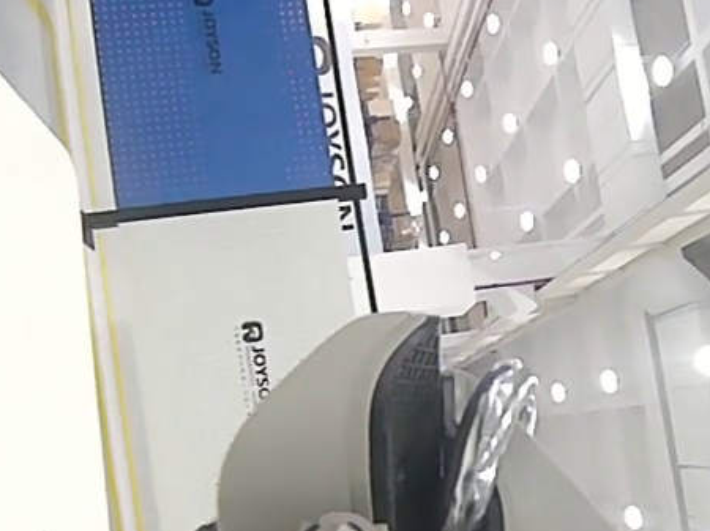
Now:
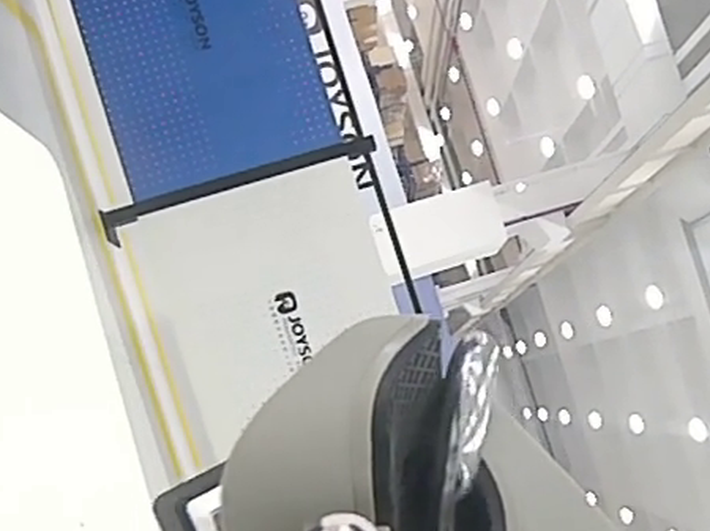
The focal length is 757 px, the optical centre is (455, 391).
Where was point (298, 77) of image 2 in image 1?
[301, 116]
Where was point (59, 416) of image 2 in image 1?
[44, 420]
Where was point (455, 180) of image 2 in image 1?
[432, 237]
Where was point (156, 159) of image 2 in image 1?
[147, 171]
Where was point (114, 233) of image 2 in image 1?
[91, 236]
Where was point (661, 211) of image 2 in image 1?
[627, 301]
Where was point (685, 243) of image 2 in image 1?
[645, 334]
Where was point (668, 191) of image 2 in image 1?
[636, 282]
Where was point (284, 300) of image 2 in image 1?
[251, 329]
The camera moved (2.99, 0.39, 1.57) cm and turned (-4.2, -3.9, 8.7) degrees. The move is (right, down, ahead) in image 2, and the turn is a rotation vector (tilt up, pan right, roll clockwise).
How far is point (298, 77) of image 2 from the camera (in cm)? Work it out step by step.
In image 1: (301, 116)
Lens distortion: small
Without the rotation = (301, 116) rotated by (4.2, 3.9, -8.7) degrees = (306, 79)
Shift in x = 306 - 298 = 8 px, too small to triangulate
Depth: about 316.8 cm
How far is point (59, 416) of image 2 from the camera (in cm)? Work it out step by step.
In image 1: (44, 420)
Lens distortion: too large to triangulate
Depth: about 51.6 cm
